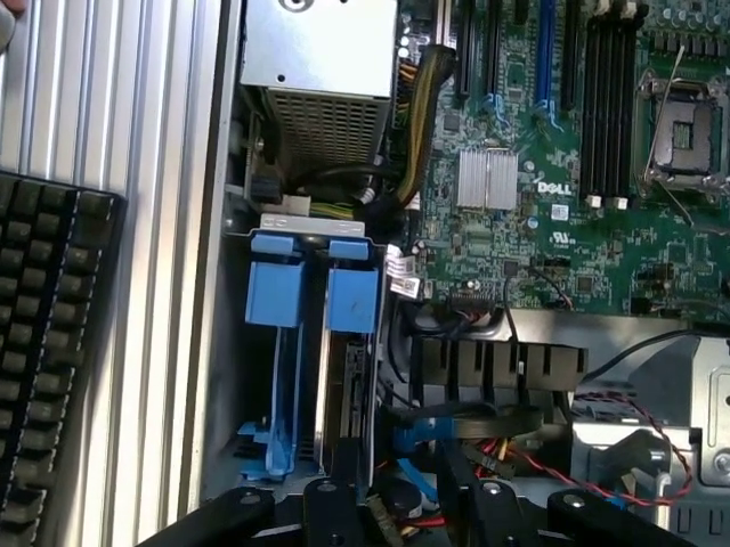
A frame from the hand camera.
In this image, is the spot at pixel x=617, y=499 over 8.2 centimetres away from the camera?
Yes

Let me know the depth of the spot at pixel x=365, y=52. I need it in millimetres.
184

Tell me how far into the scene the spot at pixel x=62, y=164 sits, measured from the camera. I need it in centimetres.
33.7

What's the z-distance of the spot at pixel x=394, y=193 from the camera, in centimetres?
25.8

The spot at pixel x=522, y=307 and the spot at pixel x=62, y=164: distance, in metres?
0.363

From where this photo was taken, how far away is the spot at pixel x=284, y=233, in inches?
7.5

